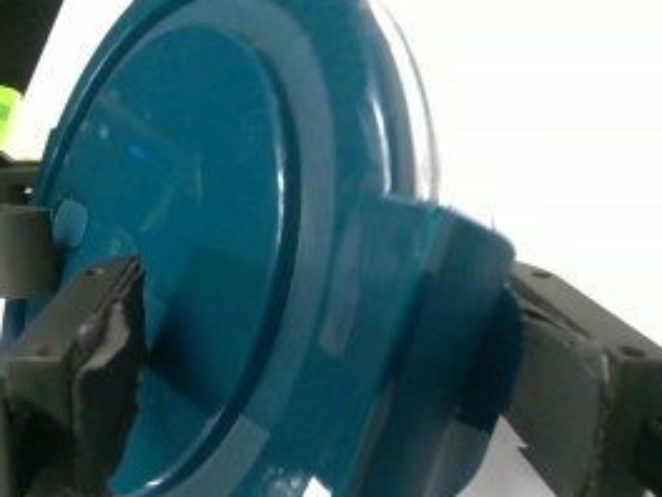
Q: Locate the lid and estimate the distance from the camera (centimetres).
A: <214, 242>, 9.1 cm
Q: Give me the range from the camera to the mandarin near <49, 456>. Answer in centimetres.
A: No mandarin in view.
